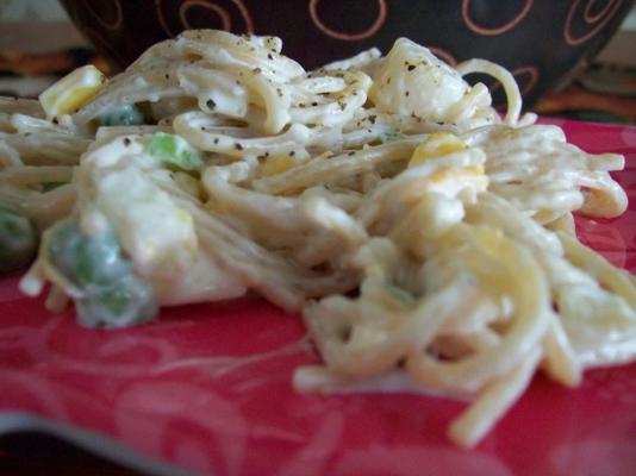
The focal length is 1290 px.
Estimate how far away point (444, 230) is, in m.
0.166
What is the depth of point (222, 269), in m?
0.173
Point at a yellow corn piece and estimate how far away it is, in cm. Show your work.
Position in the image: (72, 91)
Edge pixels: (43, 108), (101, 73)
Apparent span = √((101 − 43)² + (108 − 73)²) = 68 px
True span ≈ 1.1 cm
Depth = focal length × true span / apparent span = 1290 × 1.1 / 68 = 20.9 cm
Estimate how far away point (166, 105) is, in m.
0.204
